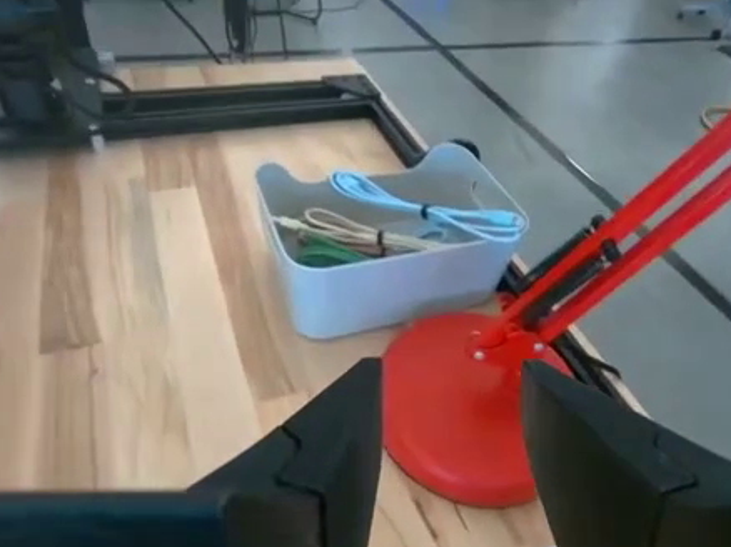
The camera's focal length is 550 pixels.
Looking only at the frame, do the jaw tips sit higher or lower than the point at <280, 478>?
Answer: The jaw tips are higher in the frame.
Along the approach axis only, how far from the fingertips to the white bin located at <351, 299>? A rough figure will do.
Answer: Still 27 cm.
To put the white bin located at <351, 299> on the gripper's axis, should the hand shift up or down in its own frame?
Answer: The gripper should go down.
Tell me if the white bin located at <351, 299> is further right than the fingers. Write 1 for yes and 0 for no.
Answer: 0
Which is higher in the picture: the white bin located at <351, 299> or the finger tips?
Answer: In the picture, the white bin located at <351, 299> appears higher than the finger tips.
